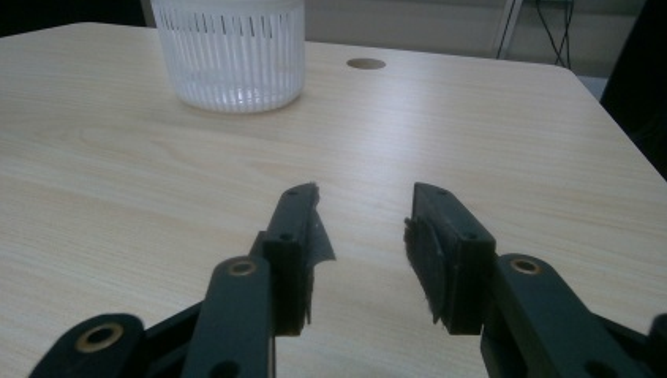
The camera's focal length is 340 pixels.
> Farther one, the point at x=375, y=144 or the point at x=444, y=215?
point at x=375, y=144
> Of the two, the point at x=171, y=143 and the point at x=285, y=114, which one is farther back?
point at x=285, y=114
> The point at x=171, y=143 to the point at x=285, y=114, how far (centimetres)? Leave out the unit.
9.8
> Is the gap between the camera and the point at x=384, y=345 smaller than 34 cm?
yep
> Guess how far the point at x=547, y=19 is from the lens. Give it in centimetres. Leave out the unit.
133.0
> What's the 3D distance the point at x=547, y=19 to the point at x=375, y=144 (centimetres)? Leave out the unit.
147.1
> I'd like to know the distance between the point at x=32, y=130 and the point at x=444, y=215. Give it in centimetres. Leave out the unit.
34.1
